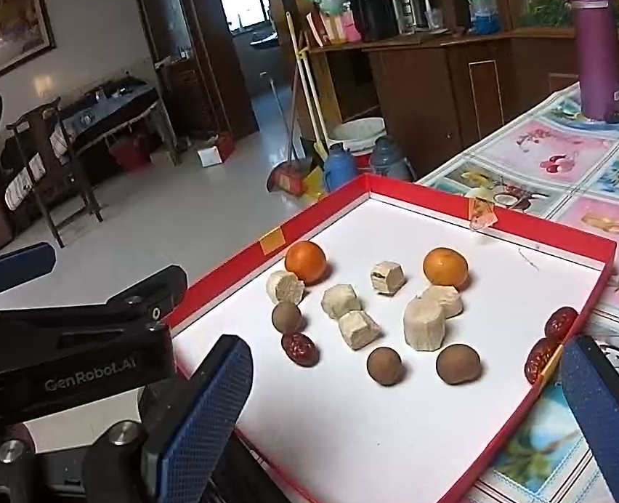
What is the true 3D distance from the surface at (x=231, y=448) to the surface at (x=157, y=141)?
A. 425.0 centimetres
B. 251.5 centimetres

A. 425.0 centimetres

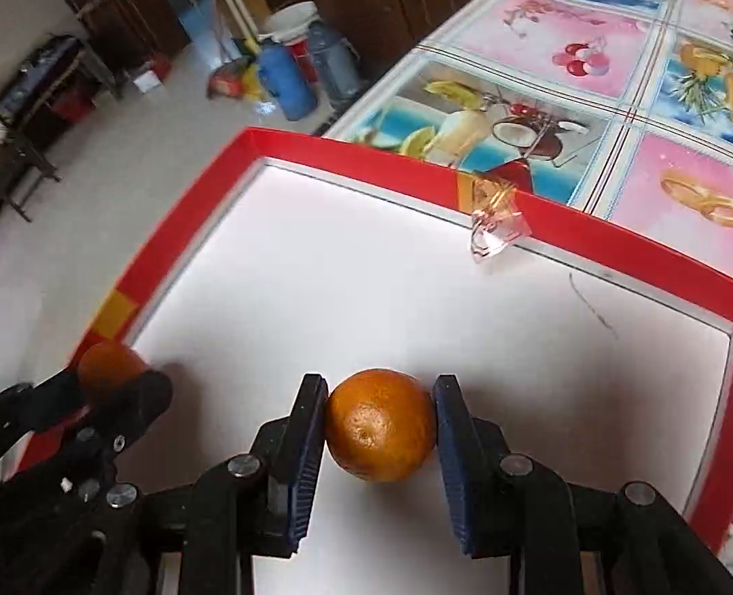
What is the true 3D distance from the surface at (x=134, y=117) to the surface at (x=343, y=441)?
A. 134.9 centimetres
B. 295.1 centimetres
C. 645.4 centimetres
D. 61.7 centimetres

B. 295.1 centimetres

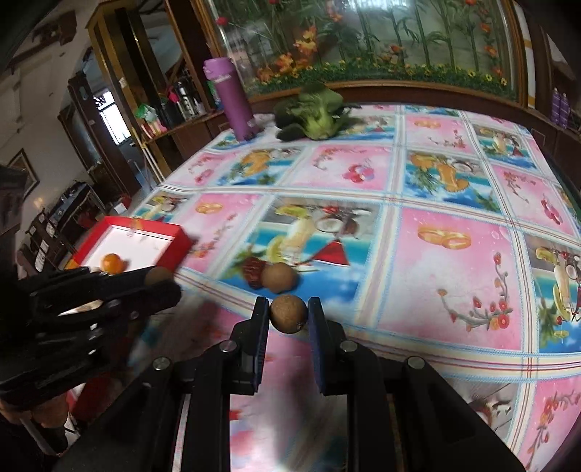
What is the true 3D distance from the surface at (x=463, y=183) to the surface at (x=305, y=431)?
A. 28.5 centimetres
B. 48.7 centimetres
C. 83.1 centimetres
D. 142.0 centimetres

A. 28.5 centimetres

